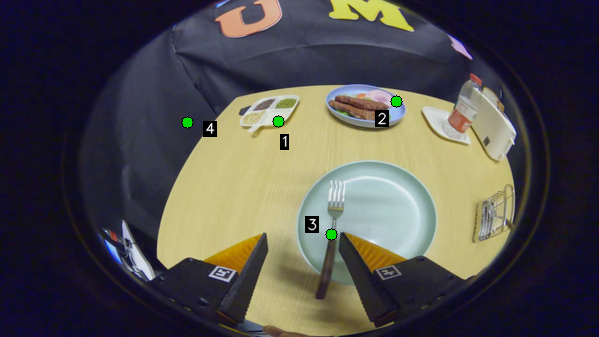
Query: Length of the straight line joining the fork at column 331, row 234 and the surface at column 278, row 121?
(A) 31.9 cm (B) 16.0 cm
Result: (A)
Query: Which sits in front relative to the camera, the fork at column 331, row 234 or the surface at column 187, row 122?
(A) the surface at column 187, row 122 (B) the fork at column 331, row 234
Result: (B)
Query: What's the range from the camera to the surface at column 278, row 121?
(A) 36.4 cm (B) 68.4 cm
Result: (A)
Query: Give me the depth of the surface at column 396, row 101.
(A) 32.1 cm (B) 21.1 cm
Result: (A)
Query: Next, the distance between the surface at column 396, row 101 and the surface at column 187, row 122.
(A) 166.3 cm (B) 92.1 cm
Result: (B)
